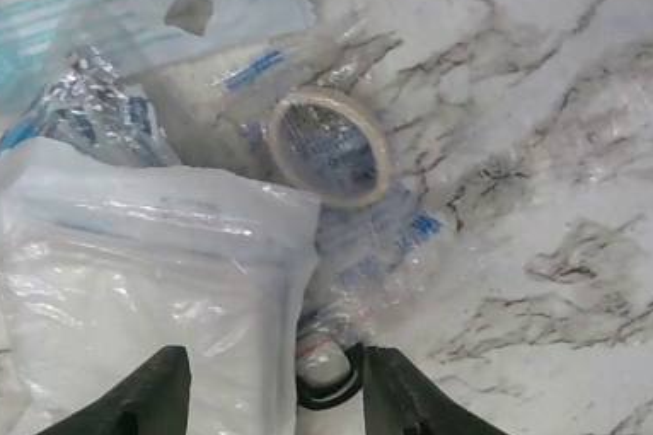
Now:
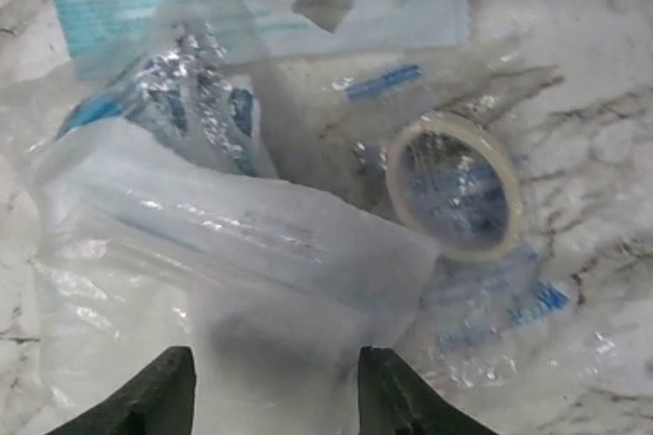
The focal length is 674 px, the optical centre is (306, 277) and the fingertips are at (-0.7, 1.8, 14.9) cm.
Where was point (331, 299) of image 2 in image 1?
[246, 260]
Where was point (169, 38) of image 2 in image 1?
[65, 65]
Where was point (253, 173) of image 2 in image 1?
[159, 164]
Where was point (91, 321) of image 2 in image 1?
[48, 314]
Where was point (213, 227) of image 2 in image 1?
[137, 216]
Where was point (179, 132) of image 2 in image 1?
[89, 141]
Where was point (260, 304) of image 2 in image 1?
[188, 274]
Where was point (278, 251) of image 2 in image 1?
[195, 227]
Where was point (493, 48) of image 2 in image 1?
[338, 26]
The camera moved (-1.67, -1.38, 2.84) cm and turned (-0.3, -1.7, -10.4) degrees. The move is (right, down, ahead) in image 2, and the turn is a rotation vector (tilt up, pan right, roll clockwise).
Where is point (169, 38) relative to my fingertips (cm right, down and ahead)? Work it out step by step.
Match in image 1: (65, 65)
Lens distortion: small
Corrected for the turn = (65, 65) rotated by (0.3, 1.7, 10.4) degrees = (129, 25)
Shift in x = 129 − 169 = -40 px
Pixels from centre = 129 − 306 = -177 px
Depth = (focal length × move right − pixels from centre × move ahead) ÷ shift = (674 × (-1.67) − (-177) × 2.84) ÷ (-40) = (-1125.58 − (-502.68)) ÷ (-40) = -622.9 ÷ (-40) = 15.6 cm
Right of the camera = (x − centre x) × depth ÷ focal length = (169 − 306) × 15.6 ÷ 674 = -3.2 cm
Down from the camera = (y − centre y) × depth ÷ focal length = (38 − 277) × 15.6 ÷ 674 = -5.5 cm
Offset = (right, down, depth) − fingertips = (-3.2, -5.5, 15.6) − (-0.7, 1.8, 14.9) = (-2.5, -7.3, 0.7) cm
Between the fingers? no
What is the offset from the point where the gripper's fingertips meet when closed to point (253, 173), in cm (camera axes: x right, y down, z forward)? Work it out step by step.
Match in image 1: (159, 164)
Lens distortion: small
Corrected for the turn = (159, 164) rotated by (0.3, 1.7, 10.4) degrees = (203, 138)
Shift in x = 203 − 253 = -50 px
Pixels from centre = 203 − 306 = -103 px
Depth = (focal length × move right − pixels from centre × move ahead) ÷ shift = (674 × (-1.67) − (-103) × 2.84) ÷ (-50) = (-1125.58 − (-292.52)) ÷ (-50) = -833.06 ÷ (-50) = 16.7 cm
Right of the camera = (x − centre x) × depth ÷ focal length = (253 − 306) × 16.7 ÷ 674 = -1.3 cm
Down from the camera = (y − centre y) × depth ÷ focal length = (173 − 277) × 16.7 ÷ 674 = -2.6 cm
Offset = (right, down, depth) − fingertips = (-1.3, -2.6, 16.7) − (-0.7, 1.8, 14.9) = (-0.6, -4.4, 1.8) cm
Between the fingers? no
